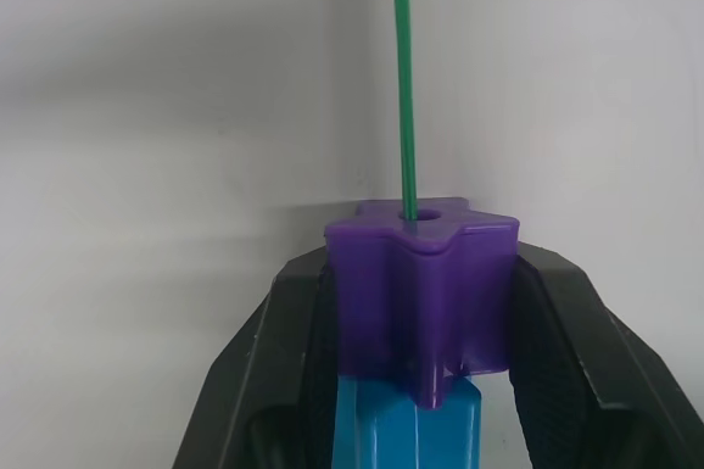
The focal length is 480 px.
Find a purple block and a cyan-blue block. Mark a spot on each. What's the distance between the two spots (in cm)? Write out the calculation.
Purple block: pixel (420, 285), depth ≈ 7.6 cm
Cyan-blue block: pixel (402, 453), depth ≈ 8.8 cm
Offset across the image ≈ 3.3 cm
Depth offset = 8.8 − 7.6 = 1.2 cm
Straight-line distance = √(offset across the image² + depth offset²) = √(3.3² + 1.2²) = 3.5 cm
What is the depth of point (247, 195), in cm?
10.5
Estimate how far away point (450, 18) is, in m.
0.10
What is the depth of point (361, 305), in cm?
8.5
